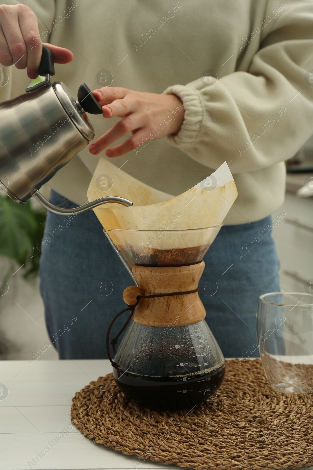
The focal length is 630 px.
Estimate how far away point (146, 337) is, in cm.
73.4
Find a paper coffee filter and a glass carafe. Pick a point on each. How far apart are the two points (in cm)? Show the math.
Paper coffee filter: pixel (160, 203), depth ≈ 70.8 cm
Glass carafe: pixel (168, 321), depth ≈ 72.8 cm
Offset across the image ≈ 13.5 cm
Depth offset = 72.8 − 70.8 = 2.0 cm
Straight-line distance = √(offset across the image² + depth offset²) = √(13.5² + 2.0²) = 13.6 cm
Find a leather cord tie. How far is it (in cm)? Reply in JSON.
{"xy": [128, 320], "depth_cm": 78.1}
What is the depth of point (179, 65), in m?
0.998
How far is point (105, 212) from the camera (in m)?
0.766
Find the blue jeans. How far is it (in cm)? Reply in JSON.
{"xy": [105, 281], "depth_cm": 110.1}
